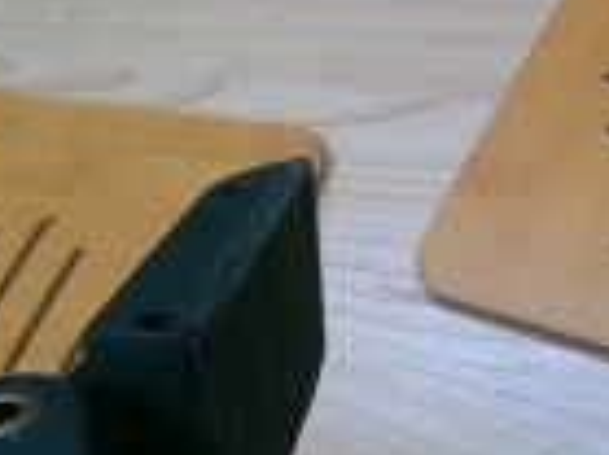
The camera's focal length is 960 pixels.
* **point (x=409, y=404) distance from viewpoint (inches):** 7.7
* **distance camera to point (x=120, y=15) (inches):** 12.4
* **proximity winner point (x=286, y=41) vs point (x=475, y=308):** point (x=475, y=308)
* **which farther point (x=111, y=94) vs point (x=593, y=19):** point (x=111, y=94)
